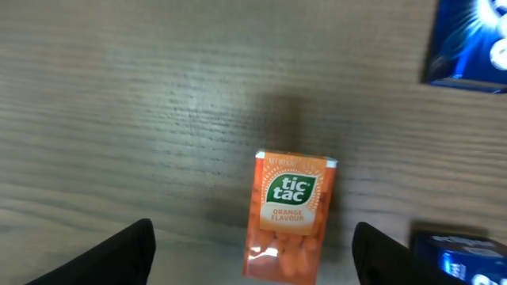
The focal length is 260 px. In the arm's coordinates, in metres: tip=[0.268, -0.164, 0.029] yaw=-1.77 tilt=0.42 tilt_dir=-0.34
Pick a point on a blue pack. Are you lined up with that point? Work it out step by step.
Blue pack: pixel (467, 64)
Where the gripper would land: (248, 206)
Gap right in the picture ≈ 0.094 m
Gap up in the picture ≈ 0.070 m
Picture right, in the arm's axes = (cos(yaw), sin(yaw)) = (cos(-1.77), sin(-1.77)) = (-0.198, -0.980)
Picture up, in the arm's axes = (-sin(yaw), cos(yaw)) = (0.980, -0.198)
Move = gap right · picture right + gap up · picture up = 0.094 · (-0.198, -0.980) + 0.070 · (0.980, -0.198) = (0.050, -0.106) m
Goal = tip + move = (0.268, -0.164) + (0.050, -0.106) = (0.318, -0.270) m
Length of the move = √(0.050² + (-0.106)²) = 0.117 m
Lined up (within 0.02 m)? 0.117 ≥ 0.02, so no
